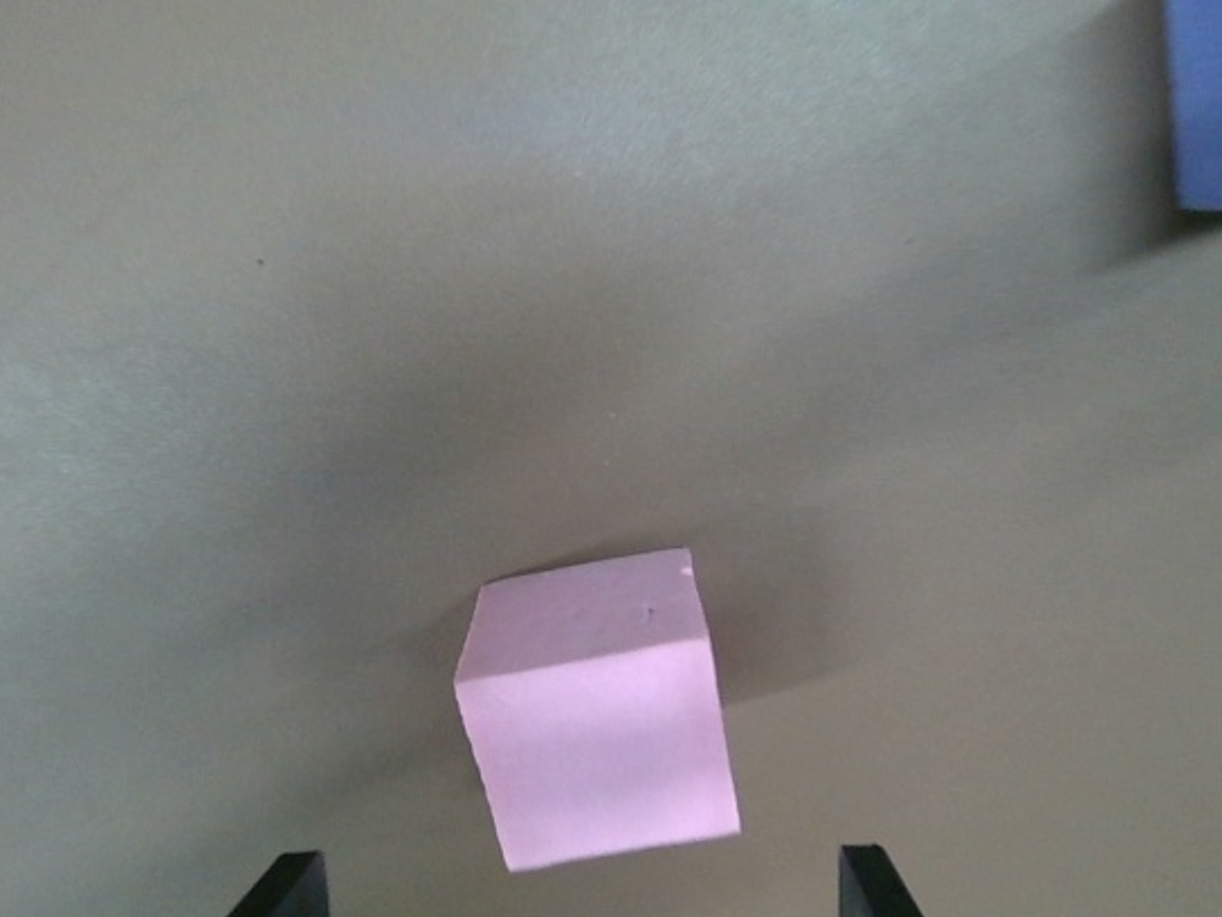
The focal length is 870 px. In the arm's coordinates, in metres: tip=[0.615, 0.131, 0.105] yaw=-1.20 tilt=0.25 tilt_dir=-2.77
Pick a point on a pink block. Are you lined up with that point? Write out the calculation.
Pink block: at (585, 684)
Spot straight below the gripper: (594, 736)
Gap right in the picture ≈ -0.002 m
Gap up in the picture ≈ 0.014 m
Picture right, in the arm's axes = (cos(yaw), sin(yaw)) = (cos(-1.20), sin(-1.20)) = (0.362, -0.932)
Picture up, in the arm's axes = (-sin(yaw), cos(yaw)) = (0.932, 0.362)
Move = gap right * picture right + gap up * picture up = -0.002 * (0.362, -0.932) + 0.014 * (0.932, 0.362) = (0.012, 0.007) m
Target = tip + move = (0.615, 0.131) + (0.012, 0.007) = (0.627, 0.138) m
Distance to move = sqrt(0.012^2 + 0.007^2) = 0.014 m
Lined up (within 0.02 m)? 0.014 < 0.02, so yes
